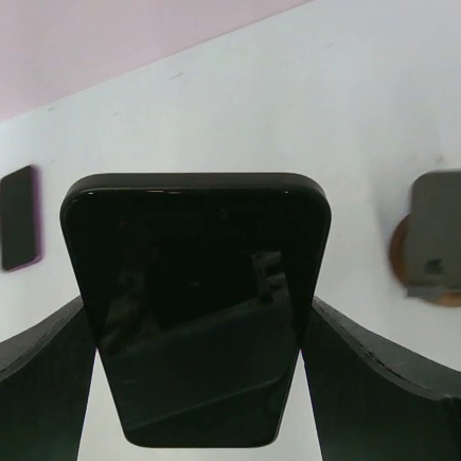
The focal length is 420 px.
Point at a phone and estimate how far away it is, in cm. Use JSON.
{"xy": [196, 265], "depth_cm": 11.8}
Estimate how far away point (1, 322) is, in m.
0.540
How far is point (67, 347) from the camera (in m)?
0.112
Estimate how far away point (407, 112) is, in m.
0.405
